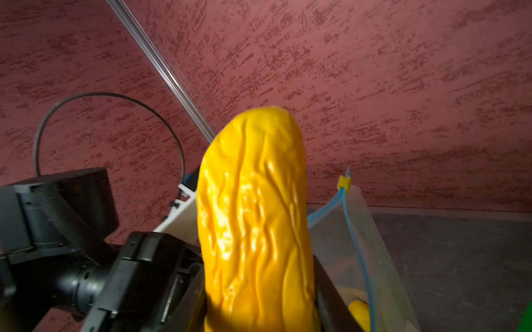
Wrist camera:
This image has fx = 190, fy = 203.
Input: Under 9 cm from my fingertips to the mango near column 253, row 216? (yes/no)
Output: Yes.
